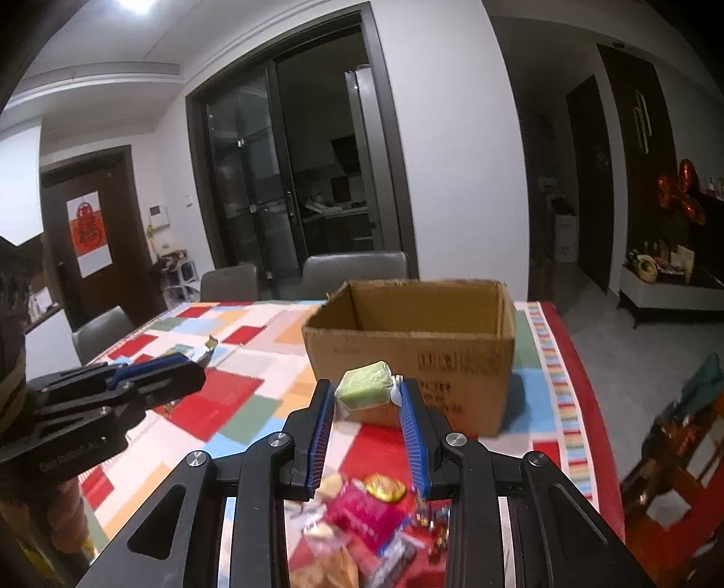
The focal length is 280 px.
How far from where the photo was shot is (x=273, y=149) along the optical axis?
4.987ft

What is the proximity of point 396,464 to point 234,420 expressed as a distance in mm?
269

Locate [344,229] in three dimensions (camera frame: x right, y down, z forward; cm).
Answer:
(-29.8, -110.5, 365.2)

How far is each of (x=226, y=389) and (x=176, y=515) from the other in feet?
1.609

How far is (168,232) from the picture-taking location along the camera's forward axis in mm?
1981

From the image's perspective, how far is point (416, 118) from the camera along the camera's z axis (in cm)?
111.0

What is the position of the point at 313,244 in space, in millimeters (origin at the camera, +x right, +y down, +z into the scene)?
(-714, -906, 3658)

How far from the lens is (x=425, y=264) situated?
145.3 centimetres

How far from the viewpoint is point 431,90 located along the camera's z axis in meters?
1.008

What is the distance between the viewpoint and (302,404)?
419 millimetres

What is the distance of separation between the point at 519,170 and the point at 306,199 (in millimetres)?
3308

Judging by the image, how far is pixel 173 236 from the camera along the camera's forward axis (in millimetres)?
2026

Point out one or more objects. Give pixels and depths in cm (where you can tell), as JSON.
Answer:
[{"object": "pale green wrapped sweet", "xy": [364, 390], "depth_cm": 11.6}, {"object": "red chair", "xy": [674, 462]}]

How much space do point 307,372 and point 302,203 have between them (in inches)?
144.24

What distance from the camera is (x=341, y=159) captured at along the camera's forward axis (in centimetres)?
337.7

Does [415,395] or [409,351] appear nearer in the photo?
[415,395]

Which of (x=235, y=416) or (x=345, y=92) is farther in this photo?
(x=345, y=92)

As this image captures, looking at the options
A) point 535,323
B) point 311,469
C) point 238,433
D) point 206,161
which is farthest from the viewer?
point 206,161
